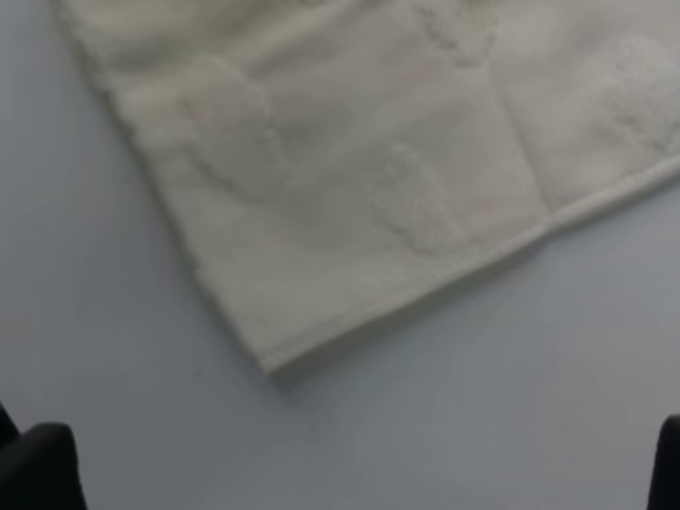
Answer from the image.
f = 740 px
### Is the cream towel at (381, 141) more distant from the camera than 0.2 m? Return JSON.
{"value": true}

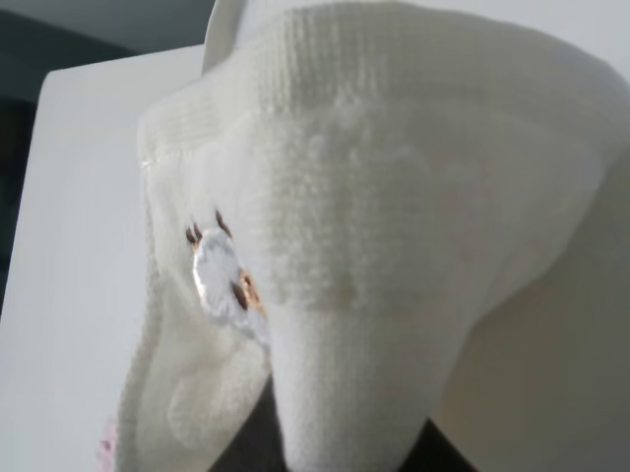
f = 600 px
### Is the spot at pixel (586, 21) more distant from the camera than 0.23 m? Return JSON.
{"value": false}

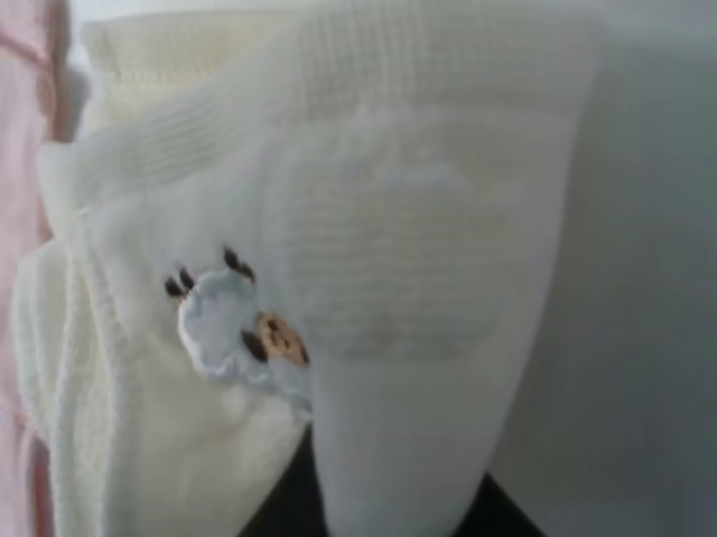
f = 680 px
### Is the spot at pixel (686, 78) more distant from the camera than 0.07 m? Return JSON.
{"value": true}

